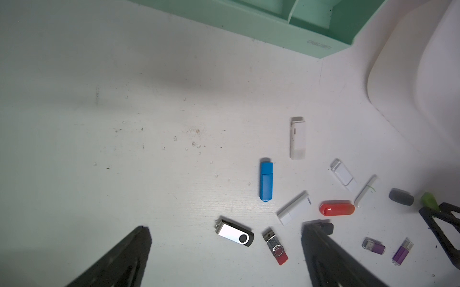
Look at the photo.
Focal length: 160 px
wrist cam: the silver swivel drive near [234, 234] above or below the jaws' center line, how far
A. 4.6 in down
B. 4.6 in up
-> A.
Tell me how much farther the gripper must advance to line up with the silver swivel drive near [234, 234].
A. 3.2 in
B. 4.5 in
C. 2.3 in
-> A.
